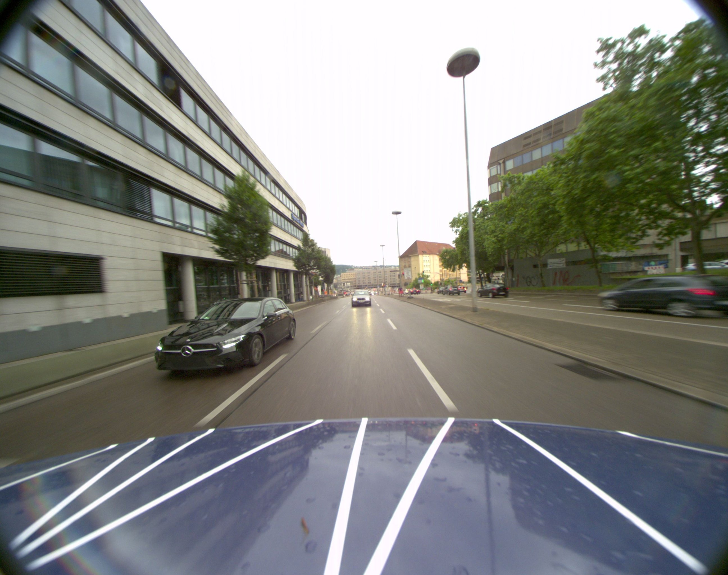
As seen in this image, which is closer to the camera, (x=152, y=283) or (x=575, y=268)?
(x=152, y=283)

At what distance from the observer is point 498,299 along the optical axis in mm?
22296

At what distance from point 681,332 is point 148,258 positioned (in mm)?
19907

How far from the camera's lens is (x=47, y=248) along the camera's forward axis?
8512 mm

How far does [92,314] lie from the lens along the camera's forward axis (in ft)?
32.0

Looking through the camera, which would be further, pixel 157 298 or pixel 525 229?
pixel 525 229

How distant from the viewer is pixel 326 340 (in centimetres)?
828

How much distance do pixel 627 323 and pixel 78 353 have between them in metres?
18.9

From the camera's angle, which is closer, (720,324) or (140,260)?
(720,324)

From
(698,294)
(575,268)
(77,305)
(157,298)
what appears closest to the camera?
(698,294)

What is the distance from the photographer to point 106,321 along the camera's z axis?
10223mm

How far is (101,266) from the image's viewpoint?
33.1 ft

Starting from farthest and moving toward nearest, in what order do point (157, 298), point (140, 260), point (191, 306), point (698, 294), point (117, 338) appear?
point (191, 306) > point (157, 298) > point (140, 260) > point (117, 338) > point (698, 294)

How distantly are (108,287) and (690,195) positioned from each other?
109ft

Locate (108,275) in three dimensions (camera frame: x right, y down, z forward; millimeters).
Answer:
(-10515, -588, 10462)

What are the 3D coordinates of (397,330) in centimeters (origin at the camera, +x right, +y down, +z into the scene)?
(119, 150, 963)

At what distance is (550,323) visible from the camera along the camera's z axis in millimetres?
8386

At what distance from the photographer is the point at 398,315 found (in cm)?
1406

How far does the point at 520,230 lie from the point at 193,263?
34855mm

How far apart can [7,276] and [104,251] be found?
320 cm

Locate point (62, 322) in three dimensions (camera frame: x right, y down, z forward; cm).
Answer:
(-1044, 109, 880)

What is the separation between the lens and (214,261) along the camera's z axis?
62.7 feet

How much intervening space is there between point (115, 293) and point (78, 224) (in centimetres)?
285
